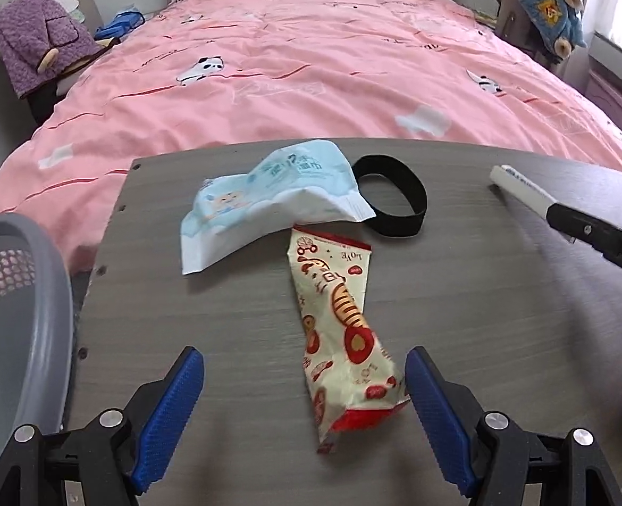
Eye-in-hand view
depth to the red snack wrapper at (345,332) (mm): 135
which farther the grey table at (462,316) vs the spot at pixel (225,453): grey table at (462,316)
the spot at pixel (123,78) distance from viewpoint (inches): 22.5
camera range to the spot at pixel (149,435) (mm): 65
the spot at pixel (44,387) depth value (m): 0.117
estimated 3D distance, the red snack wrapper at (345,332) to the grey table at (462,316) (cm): 8.0
